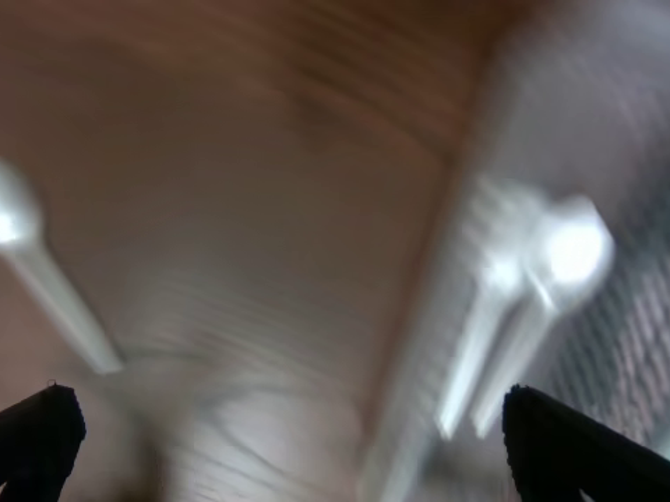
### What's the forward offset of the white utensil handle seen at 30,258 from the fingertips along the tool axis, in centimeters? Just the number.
20.4

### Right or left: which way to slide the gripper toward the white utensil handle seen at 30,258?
left

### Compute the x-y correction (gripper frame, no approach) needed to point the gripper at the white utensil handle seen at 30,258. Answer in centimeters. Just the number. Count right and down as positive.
(-17.6, 6.8)

